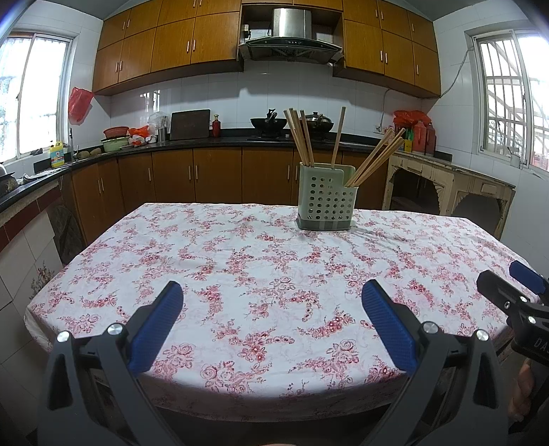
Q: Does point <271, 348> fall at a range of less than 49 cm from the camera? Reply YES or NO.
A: YES
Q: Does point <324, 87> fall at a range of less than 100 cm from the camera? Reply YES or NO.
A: NO
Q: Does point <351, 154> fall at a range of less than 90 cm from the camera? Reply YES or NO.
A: NO
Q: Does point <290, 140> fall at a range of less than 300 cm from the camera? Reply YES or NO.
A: YES
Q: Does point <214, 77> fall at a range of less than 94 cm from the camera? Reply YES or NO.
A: NO
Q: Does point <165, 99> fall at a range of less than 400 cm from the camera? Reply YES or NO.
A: YES
